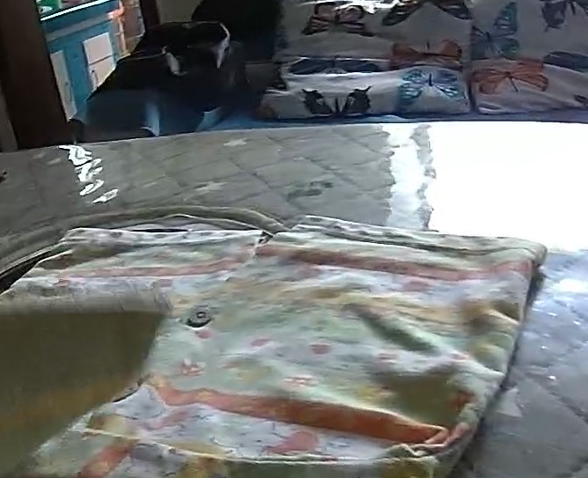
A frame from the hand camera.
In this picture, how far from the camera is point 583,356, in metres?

0.278 metres

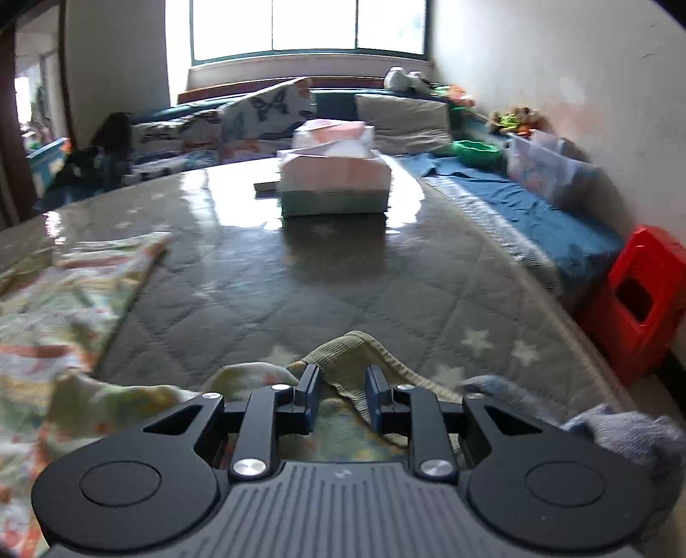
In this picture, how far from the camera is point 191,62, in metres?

1.860 metres

